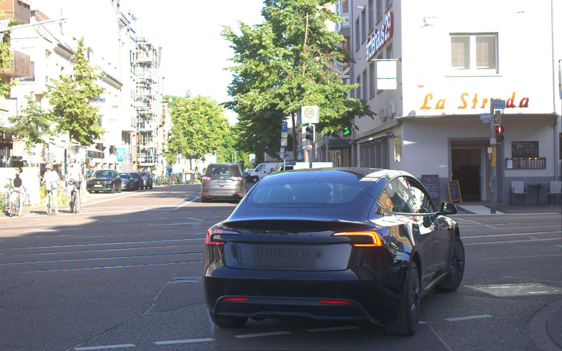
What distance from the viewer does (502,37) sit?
37232 millimetres

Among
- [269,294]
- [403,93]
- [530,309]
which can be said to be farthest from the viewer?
[403,93]

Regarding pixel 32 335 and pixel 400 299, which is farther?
pixel 32 335

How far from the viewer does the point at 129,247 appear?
1774 centimetres

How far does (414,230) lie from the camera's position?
26.1ft

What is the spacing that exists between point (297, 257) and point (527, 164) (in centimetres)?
3018

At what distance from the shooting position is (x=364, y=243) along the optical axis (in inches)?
305

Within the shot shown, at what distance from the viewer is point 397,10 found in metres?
40.3

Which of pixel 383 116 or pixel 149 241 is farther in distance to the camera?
pixel 383 116

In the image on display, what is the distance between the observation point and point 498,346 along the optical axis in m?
8.19

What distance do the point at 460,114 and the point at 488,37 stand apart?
5.69 meters

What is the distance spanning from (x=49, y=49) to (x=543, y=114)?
41.7 m

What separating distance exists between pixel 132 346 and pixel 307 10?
33.2m

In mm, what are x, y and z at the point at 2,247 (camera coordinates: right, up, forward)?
(-5027, -1374, 18247)

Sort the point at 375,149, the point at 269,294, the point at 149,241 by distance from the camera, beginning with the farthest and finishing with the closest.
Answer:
the point at 375,149
the point at 149,241
the point at 269,294

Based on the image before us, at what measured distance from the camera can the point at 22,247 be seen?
1795 cm

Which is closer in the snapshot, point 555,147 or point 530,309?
point 530,309

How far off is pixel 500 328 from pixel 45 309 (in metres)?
4.46

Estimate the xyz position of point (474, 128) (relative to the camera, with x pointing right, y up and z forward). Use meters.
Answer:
(7.15, 1.60, 36.73)

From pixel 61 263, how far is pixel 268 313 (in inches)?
301

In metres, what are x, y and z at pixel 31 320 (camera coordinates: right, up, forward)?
(-2.31, -1.38, 9.36)

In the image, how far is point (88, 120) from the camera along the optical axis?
55984 millimetres

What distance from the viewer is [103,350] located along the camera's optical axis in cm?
799
